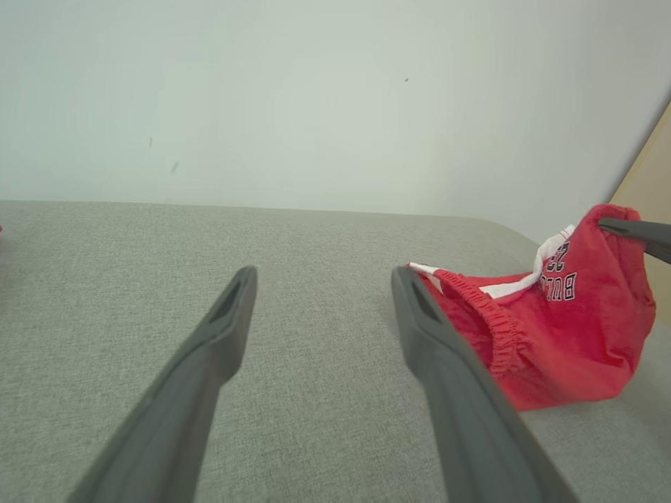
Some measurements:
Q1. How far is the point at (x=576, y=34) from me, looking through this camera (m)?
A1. About 0.707 metres

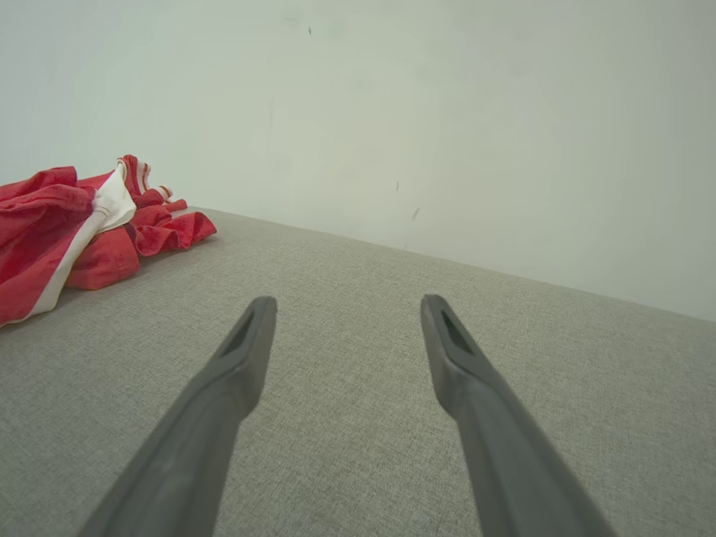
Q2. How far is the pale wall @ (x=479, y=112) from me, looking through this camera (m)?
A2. About 0.475 metres

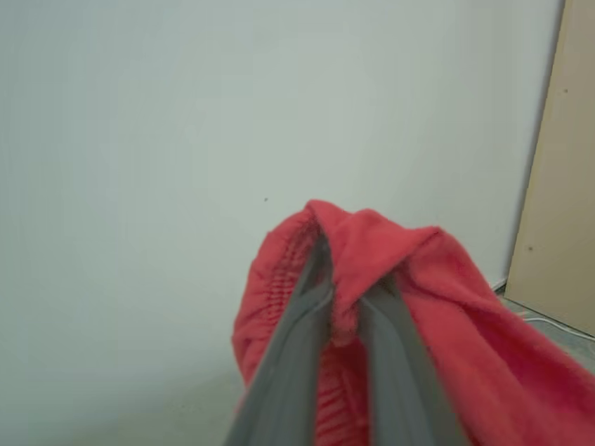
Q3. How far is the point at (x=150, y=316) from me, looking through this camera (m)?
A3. About 0.410 metres

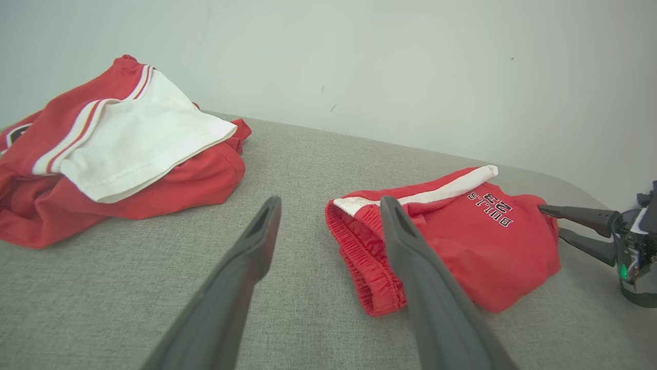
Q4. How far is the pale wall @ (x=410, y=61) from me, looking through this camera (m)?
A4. About 0.519 metres

